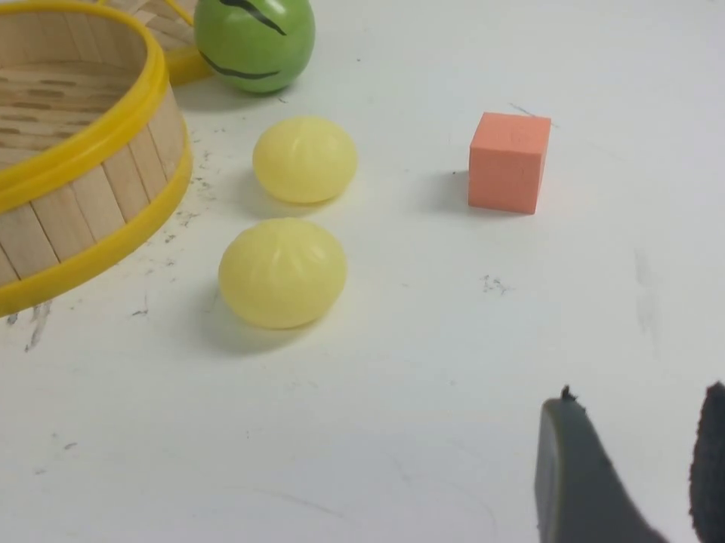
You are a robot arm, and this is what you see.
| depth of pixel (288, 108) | 17.0 inches |
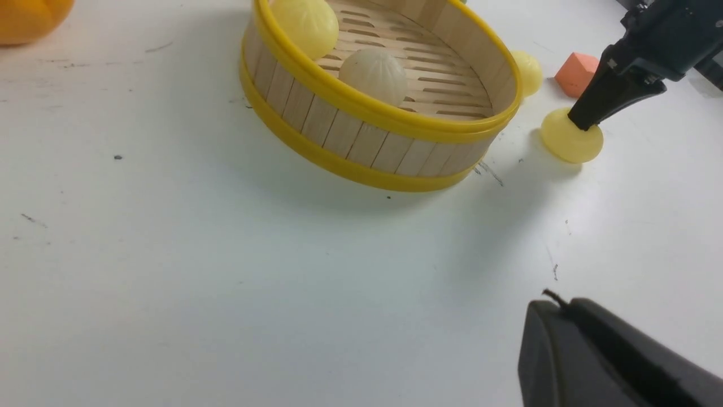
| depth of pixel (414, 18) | 19.5 inches |
